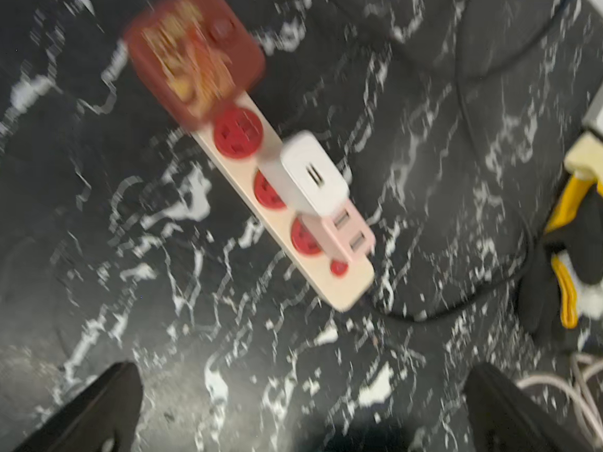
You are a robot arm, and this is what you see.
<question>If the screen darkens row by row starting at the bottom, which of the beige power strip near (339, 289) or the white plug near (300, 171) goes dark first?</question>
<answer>The beige power strip</answer>
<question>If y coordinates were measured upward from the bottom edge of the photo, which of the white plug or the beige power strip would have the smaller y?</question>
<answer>The beige power strip</answer>
